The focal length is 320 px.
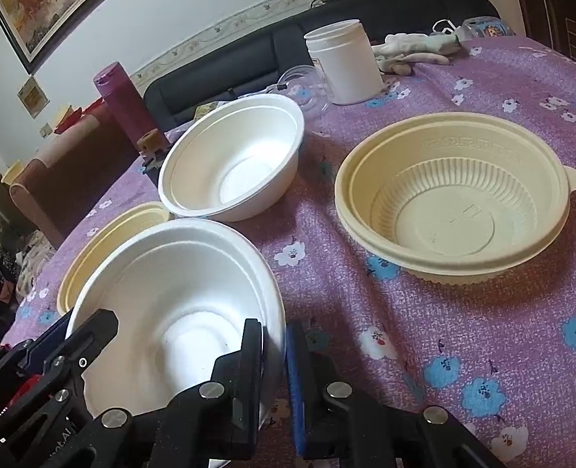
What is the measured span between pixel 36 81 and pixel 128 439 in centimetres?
271.1

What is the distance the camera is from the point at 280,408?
14.8 centimetres

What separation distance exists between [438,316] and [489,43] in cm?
51.5

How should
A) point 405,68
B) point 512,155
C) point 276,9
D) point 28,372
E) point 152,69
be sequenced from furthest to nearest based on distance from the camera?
point 152,69, point 276,9, point 405,68, point 512,155, point 28,372

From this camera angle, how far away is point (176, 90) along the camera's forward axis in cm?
144.8

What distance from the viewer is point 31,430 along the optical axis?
70 mm

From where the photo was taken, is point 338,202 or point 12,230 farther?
point 12,230

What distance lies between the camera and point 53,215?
112.1cm

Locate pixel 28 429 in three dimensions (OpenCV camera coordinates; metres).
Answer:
(-0.097, 0.074, 0.070)

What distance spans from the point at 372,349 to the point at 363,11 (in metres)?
1.432

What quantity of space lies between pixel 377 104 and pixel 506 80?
0.176m

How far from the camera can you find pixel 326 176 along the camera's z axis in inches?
10.84

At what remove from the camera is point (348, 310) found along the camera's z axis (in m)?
0.158

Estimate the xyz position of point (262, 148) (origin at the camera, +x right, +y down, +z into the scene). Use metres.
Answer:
(-0.026, -0.089, 0.319)

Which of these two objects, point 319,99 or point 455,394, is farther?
point 319,99

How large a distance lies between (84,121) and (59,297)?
1.511 m

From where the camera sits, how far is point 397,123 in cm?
21.4

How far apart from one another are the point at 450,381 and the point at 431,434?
82mm

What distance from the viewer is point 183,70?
4.728 ft

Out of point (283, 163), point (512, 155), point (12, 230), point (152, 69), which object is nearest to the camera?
point (512, 155)

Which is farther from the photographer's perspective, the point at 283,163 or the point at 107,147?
the point at 107,147

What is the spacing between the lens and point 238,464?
130mm

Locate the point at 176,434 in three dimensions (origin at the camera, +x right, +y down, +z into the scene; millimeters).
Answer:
(-25, 45, 57)
